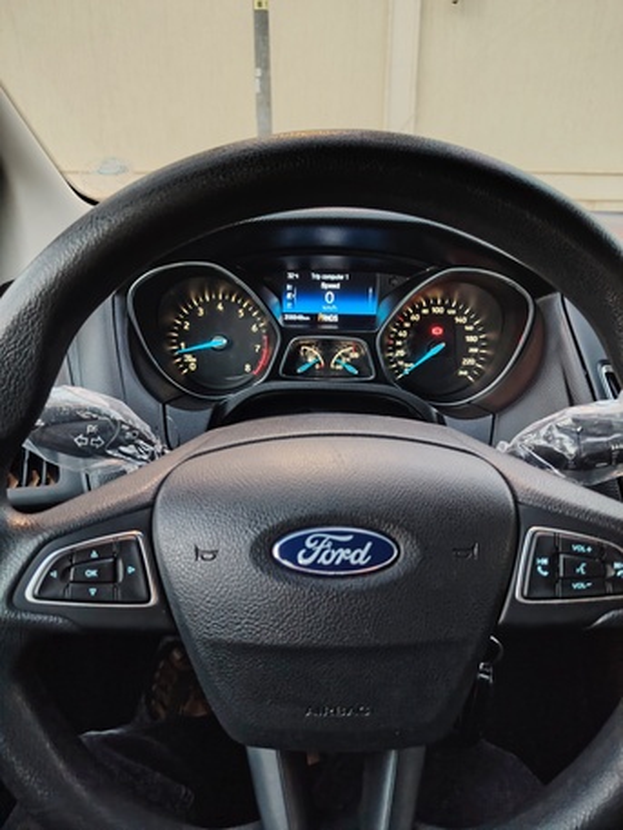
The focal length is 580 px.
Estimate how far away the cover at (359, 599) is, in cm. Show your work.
Edge pixels: (154, 551), (515, 551)
Physical span ≈ 17.4 cm
Span in pixels = 515 - 154 = 361 px
Depth = focal length * physical span / span in pixels = 580 * 17.4 / 361 = 28.0 cm
